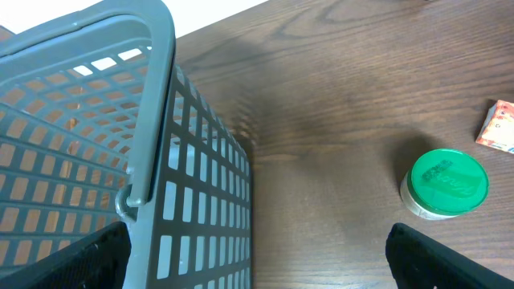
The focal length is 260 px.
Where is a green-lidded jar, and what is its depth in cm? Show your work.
Position in the image: (445, 184)
Edges: (435, 149), (452, 216)
Size in the image = sqrt((452 - 435)^2 + (216 - 149)^2) = 69 px
Real size: about 6.7 cm
Depth = focal length * real size / size in the image = 260 * 6.7 / 69 = 25.2 cm
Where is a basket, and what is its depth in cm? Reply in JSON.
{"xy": [122, 152], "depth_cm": 43.9}
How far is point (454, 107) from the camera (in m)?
0.35
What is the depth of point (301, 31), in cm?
48.3
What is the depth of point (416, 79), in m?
0.38
